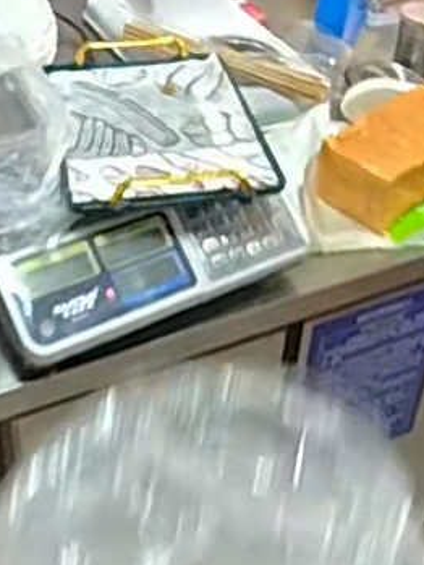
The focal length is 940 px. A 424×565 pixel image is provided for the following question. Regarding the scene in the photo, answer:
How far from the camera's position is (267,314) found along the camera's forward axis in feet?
3.408

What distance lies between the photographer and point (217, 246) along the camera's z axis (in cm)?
97.3

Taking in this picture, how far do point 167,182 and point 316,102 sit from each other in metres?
0.356

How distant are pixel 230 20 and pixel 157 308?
1.942 ft

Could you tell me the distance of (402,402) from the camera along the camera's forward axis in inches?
50.06

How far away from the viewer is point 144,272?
3.039 ft

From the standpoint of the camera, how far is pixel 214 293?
0.966 meters

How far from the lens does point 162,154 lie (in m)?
0.976

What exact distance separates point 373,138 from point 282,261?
215 millimetres

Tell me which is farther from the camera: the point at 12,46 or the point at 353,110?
the point at 353,110

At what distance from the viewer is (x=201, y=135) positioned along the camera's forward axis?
3.295 ft

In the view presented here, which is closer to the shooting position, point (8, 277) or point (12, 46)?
point (8, 277)

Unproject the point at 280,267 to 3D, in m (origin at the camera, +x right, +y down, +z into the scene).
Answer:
(0.072, -0.016, 0.988)

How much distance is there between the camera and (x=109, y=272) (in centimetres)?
91.1

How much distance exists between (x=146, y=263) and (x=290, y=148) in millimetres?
295

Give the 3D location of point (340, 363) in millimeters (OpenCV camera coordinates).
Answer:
(156, 97, 1143)

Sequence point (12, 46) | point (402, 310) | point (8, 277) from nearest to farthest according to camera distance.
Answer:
point (8, 277)
point (12, 46)
point (402, 310)

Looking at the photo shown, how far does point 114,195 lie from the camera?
88.9 centimetres

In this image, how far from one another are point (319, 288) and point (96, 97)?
32.9cm

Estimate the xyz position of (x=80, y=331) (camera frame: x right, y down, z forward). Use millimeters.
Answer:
(-123, 45, 890)

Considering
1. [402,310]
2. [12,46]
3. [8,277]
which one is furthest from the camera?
[402,310]

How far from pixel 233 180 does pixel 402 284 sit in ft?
0.970
